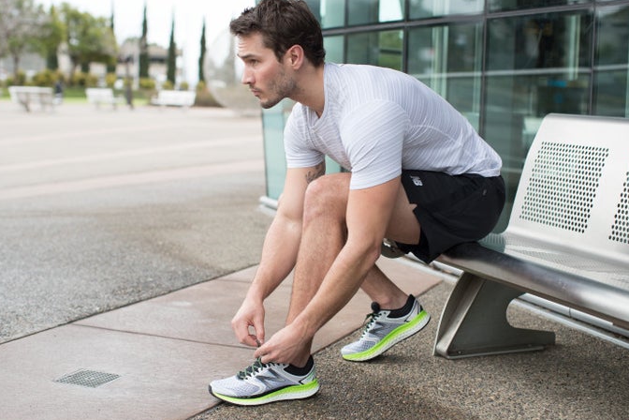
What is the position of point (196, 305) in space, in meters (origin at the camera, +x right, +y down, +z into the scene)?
(-0.60, 0.48, 4.10)

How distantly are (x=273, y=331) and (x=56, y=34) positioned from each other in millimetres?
67566

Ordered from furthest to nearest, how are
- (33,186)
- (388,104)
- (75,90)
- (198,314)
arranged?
(75,90), (33,186), (198,314), (388,104)

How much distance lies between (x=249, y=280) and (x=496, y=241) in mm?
2041

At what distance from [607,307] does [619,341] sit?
1.48 m

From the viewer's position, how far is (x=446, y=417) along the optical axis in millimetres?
2641

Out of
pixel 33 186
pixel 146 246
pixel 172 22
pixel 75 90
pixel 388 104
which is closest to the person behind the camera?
pixel 388 104

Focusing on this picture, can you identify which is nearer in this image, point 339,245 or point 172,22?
point 339,245

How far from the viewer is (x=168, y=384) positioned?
2935 millimetres

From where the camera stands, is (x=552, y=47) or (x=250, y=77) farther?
(x=552, y=47)

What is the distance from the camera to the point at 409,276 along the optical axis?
474 cm

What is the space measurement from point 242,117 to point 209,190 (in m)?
18.6

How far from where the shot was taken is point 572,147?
308 cm

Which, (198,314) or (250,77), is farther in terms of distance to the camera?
(198,314)

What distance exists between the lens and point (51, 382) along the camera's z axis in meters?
2.95

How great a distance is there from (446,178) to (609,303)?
0.81 m

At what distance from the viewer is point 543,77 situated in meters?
4.37

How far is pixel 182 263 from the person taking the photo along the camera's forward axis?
16.6ft

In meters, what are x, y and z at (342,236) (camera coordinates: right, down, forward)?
(0.09, 0.09, 2.61)

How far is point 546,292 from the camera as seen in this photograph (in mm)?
2353

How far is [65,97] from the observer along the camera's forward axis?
4592 cm

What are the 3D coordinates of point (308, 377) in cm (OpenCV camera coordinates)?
(-2, 55, 270)

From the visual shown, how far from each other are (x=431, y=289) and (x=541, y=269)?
79.8 inches
